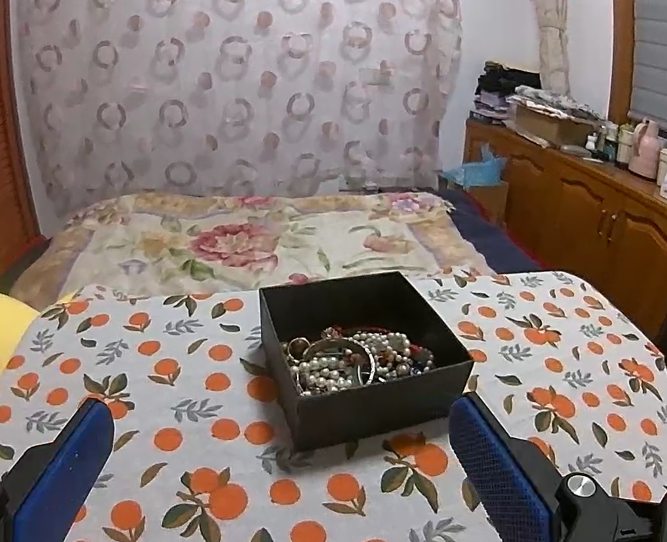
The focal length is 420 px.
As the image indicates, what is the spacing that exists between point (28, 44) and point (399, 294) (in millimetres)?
2245

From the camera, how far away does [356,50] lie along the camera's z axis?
193.6 centimetres

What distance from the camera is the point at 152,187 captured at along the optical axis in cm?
201.5

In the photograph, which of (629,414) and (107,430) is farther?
(629,414)

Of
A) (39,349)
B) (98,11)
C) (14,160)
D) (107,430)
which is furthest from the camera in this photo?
(98,11)

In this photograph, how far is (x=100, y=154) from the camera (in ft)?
6.091

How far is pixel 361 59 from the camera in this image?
6.438 feet

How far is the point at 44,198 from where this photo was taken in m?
1.861

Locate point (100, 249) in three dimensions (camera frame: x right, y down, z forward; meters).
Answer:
(-0.630, -0.061, 1.012)

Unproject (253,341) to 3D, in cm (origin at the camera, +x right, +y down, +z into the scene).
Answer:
(-7.1, 6.4, 36.7)

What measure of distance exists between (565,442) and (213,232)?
3.745 feet

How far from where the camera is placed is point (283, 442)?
0.895 feet

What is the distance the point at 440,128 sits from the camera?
7.463 ft

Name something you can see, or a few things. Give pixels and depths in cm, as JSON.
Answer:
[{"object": "orange-print tablecloth", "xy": [256, 540], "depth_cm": 20.4}, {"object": "floral blanket", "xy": [256, 241], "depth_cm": 120.1}]

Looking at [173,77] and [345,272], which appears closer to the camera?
[345,272]

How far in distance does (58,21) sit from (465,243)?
210.3 cm

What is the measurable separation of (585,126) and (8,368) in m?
2.090

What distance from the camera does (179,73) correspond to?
70.40 inches
